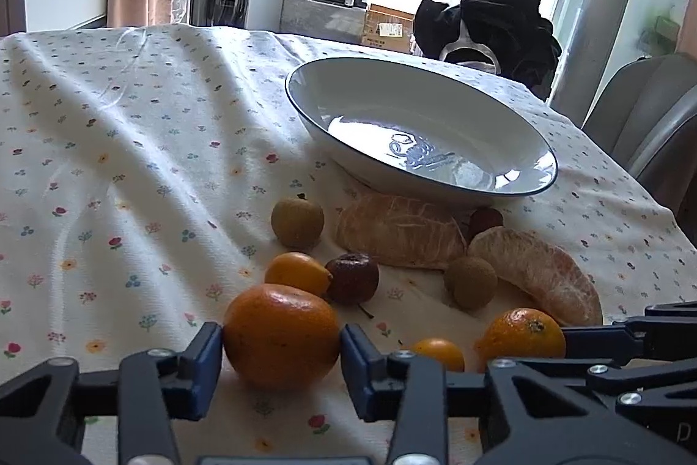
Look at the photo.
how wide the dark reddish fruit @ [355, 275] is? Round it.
~0.02 meters.
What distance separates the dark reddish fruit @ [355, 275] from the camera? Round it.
~0.20 meters.
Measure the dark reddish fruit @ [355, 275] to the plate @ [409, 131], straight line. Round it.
~0.20 meters.
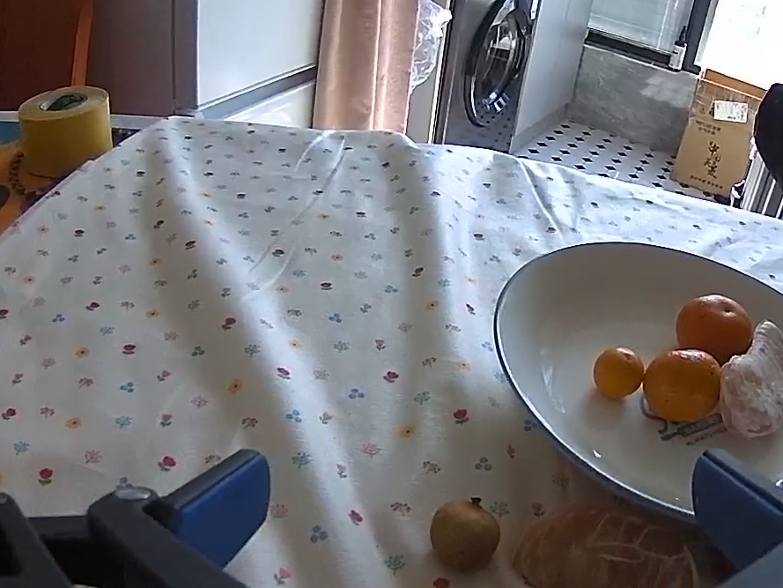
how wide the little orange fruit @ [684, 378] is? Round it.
~0.04 meters.
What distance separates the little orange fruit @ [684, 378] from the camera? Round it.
~0.30 meters.
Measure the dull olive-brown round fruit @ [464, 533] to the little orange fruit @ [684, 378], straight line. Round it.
~0.13 meters.
